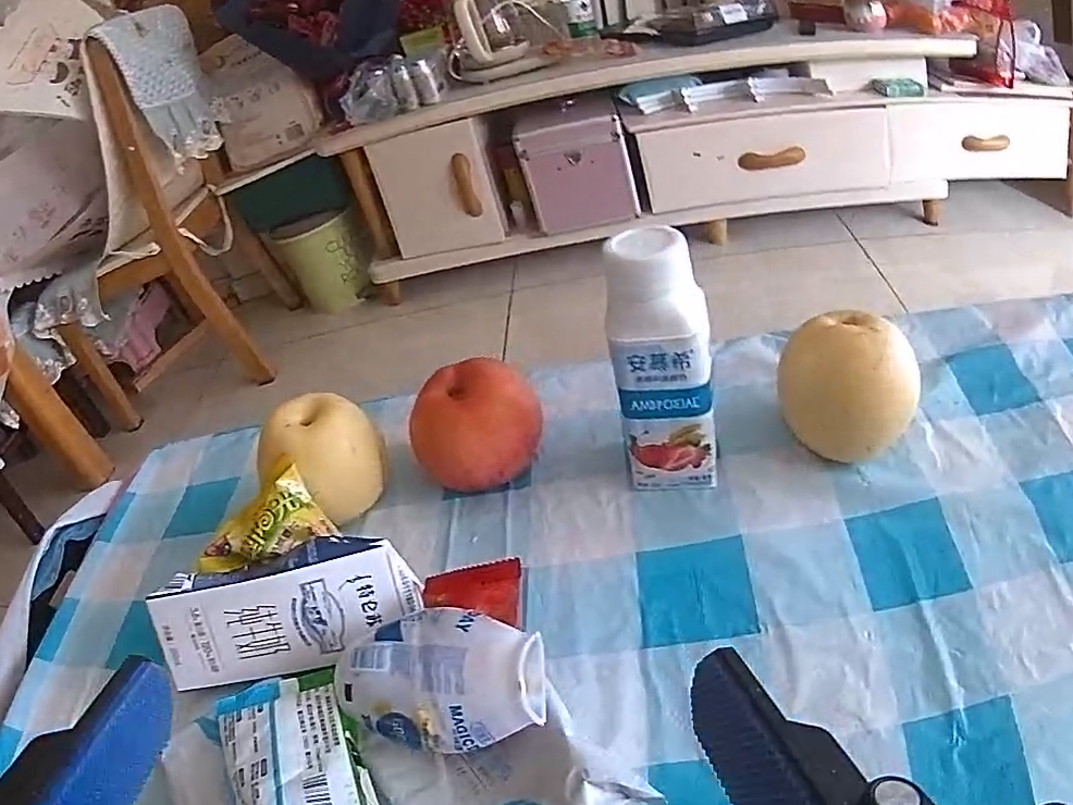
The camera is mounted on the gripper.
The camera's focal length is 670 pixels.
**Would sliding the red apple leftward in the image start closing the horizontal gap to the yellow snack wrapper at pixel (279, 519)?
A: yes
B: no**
A

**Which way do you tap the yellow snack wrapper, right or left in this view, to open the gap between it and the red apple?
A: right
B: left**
B

